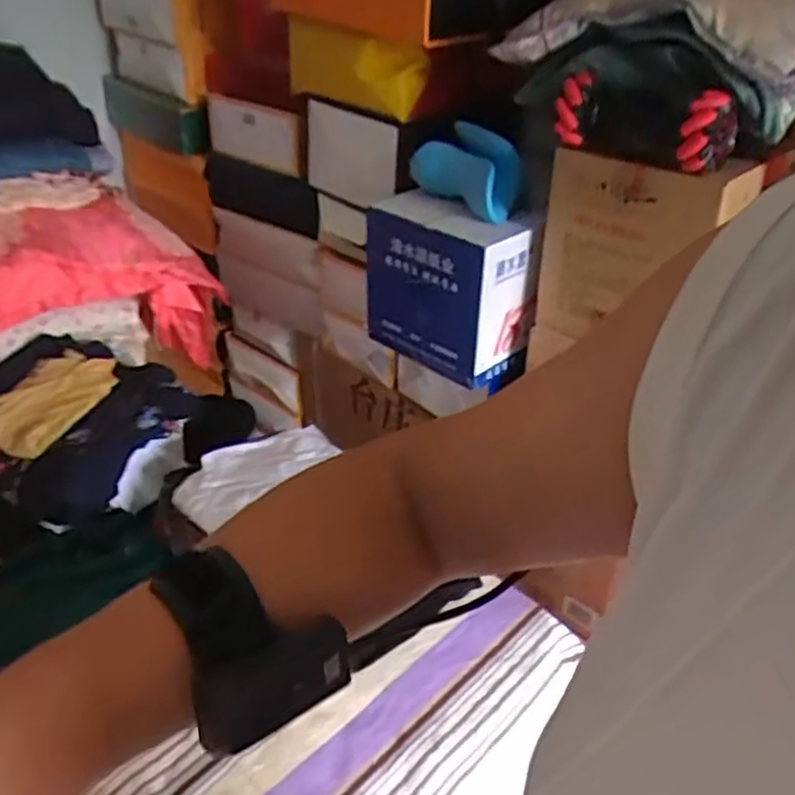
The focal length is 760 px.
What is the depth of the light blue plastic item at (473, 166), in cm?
124.4
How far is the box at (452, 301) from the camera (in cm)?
126.9
